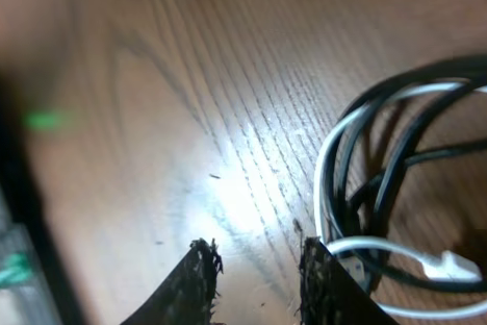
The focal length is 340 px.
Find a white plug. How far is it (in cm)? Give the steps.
Location: (457, 269)
Edge pixels: (452, 252), (452, 280)
Apparent span = 280 − 252 = 28 px
Real span ≈ 1.1 cm
Depth = focal length × real span ÷ apparent span = 340 × 1.1 ÷ 28 = 13.4 cm
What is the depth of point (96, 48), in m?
0.243
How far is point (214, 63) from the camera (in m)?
0.193
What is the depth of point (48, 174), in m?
0.294
